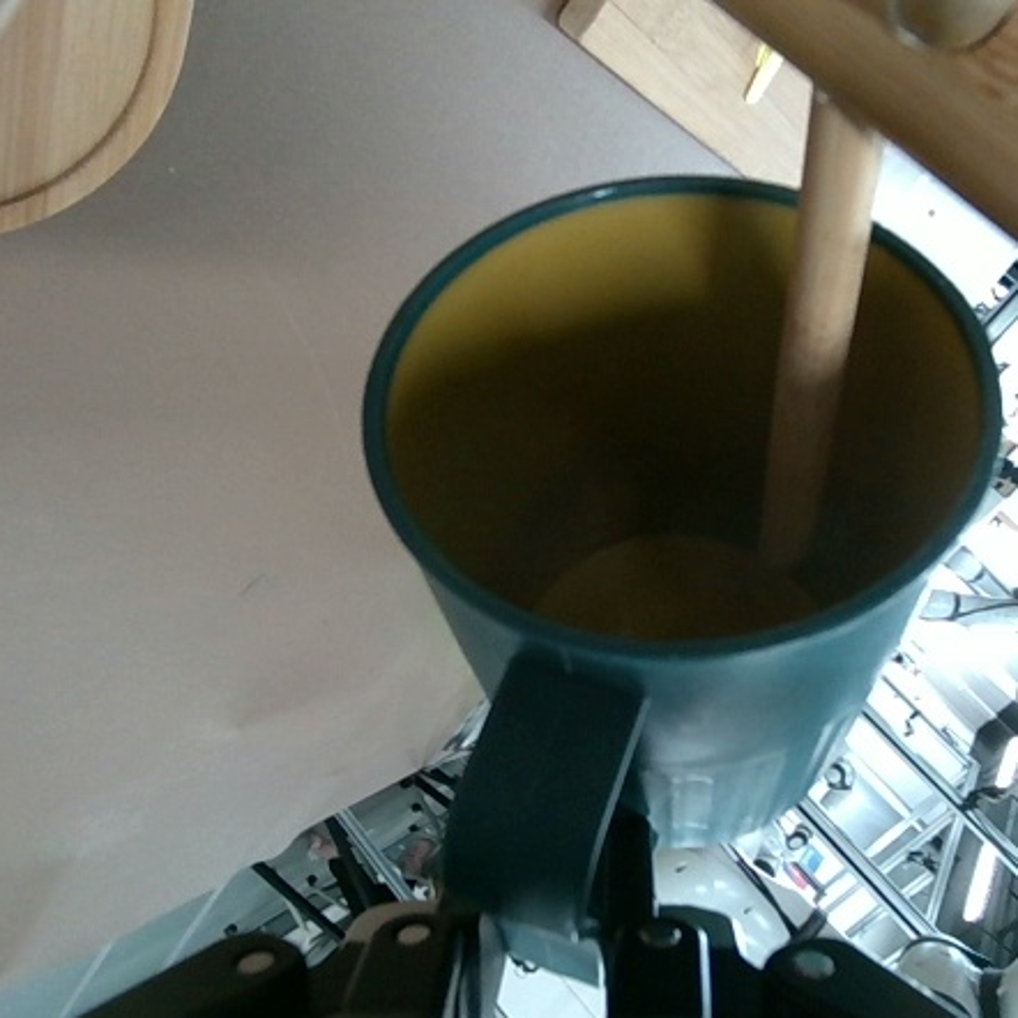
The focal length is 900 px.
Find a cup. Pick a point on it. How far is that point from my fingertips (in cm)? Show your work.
Where the fingertips would meet: pixel (557, 900), depth ≈ 16.4 cm
Cup: pixel (572, 385), depth ≈ 16.6 cm
Forward = object depth − fingertip depth = 16.6 − 16.4 = 0.2 cm
Right of the fingertips ≈ 0.3 cm
Down from the fingertips ≈ -9.5 cm
Total distance = √(forward² + right² + down²) = √(0.2² + 0.3² + (-9.5)²) = 9.5 cm
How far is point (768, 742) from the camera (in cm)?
12.8
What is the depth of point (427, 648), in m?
0.867
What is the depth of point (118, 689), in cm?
53.3
